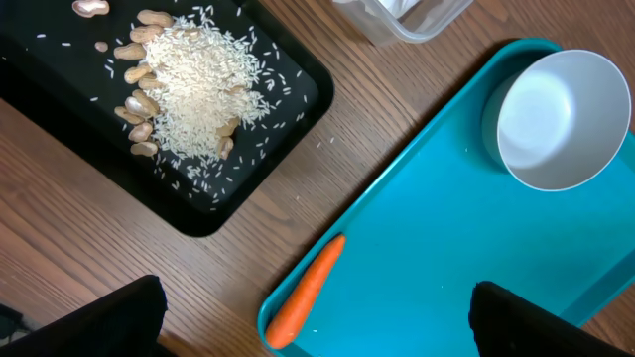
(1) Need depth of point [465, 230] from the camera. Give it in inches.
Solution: 14 in, roughly.
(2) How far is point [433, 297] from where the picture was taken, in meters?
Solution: Its depth is about 0.36 m.
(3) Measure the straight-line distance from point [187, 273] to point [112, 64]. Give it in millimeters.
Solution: Roughly 209 mm in a straight line.
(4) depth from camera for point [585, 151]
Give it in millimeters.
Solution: The camera is 300 mm from point [585, 151].
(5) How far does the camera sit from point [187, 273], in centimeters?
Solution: About 33 cm.
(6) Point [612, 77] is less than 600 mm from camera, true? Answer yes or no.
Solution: yes
